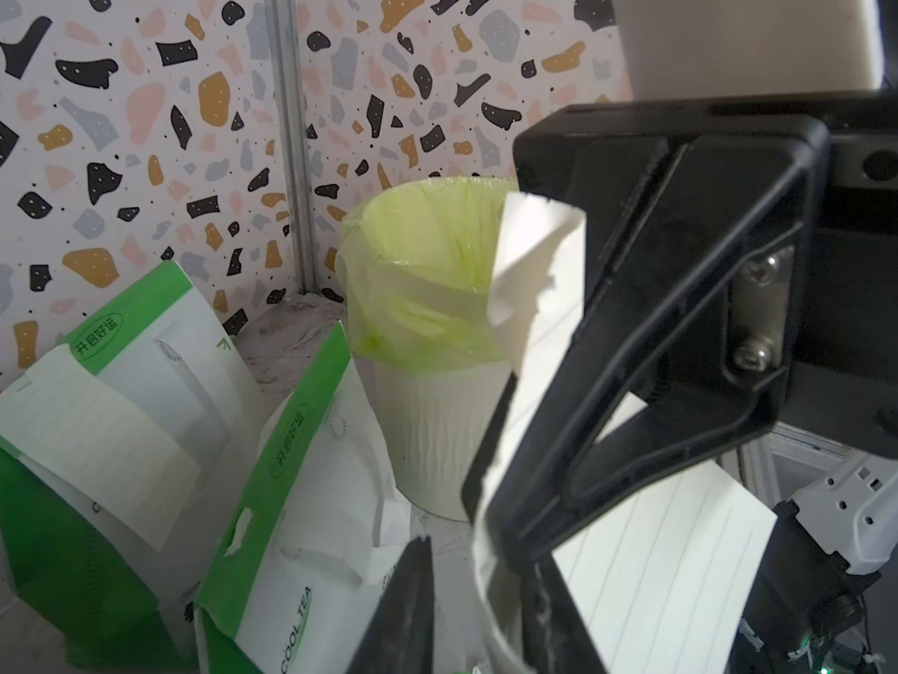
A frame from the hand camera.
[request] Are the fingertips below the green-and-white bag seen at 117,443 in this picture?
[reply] Yes.
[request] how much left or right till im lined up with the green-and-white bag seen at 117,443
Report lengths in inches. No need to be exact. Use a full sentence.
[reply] Lining my fingers up with the green-and-white bag seen at 117,443 takes a sideways move of 10 in to the left.
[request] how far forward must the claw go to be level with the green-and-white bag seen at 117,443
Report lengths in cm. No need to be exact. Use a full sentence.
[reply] Looking down the gripper's axis, the fingertips are behind the green-and-white bag seen at 117,443 by 19 cm.
